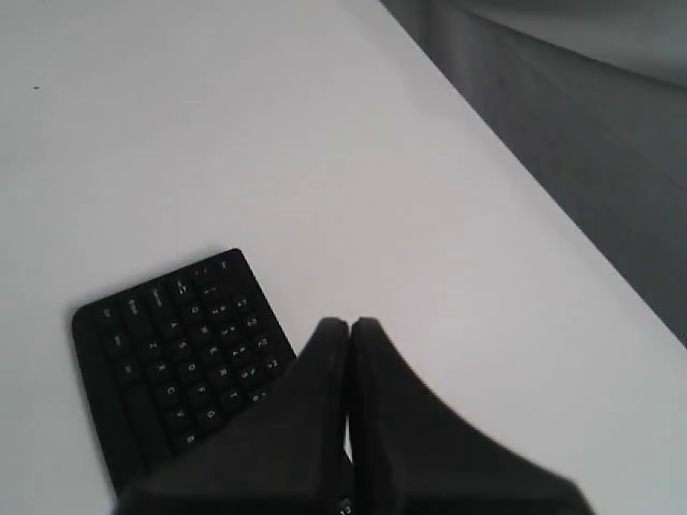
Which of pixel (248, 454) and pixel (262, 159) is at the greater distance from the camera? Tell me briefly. Pixel (262, 159) is farther.
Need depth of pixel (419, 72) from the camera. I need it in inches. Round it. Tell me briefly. Pixel (419, 72) sits about 26 in away.
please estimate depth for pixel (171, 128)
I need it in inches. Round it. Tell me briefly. Close to 21 in.
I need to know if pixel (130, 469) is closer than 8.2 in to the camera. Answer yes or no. No
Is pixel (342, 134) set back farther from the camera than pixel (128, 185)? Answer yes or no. Yes
